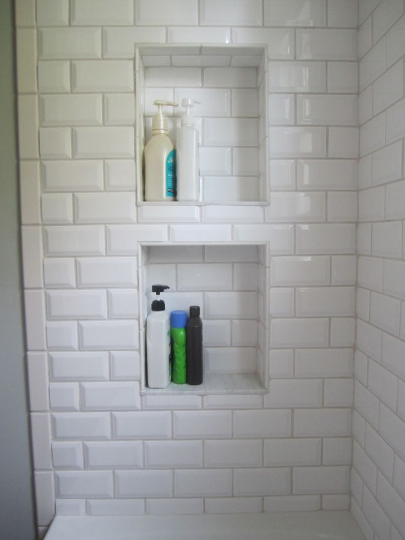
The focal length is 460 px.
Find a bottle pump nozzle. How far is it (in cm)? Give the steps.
Pixel: (160, 117)
Edge pixels: (158, 132), (164, 99)
Span in the image = √((164 − 158)² + (132 − 99)²) = 34 px
Physical span ≈ 8.2 cm
Distance from the camera = focal length × physical span / span in the image = 460 × 8.2 / 34 = 110.9 cm
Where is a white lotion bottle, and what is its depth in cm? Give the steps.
Pixel: (187, 156)
Edge pixels: (187, 97), (188, 200)
Span in the image = √((188 − 187)² + (200 − 97)²) = 103 px
Physical span ≈ 24.8 cm
Distance from the camera = focal length × physical span / span in the image = 460 × 24.8 / 103 = 110.8 cm
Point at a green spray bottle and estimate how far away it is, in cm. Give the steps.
Pixel: (178, 345)
Edge pixels: (178, 310), (179, 383)
Span in the image = √((179 − 178)² + (383 − 310)²) = 73 px
Physical span ≈ 18.7 cm
Distance from the camera = focal length × physical span / span in the image = 460 × 18.7 / 73 = 117.8 cm
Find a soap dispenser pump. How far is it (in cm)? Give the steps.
Pixel: (158, 342)
Edge pixels: (158, 285), (158, 387)
Span in the image = 387 − 285 = 102 px
Physical span ≈ 25.4 cm
Distance from the camera = focal length × physical span / span in the image = 460 × 25.4 / 102 = 114.5 cm
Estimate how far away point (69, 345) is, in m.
1.122
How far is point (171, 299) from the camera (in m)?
1.226
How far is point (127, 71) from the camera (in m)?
1.091
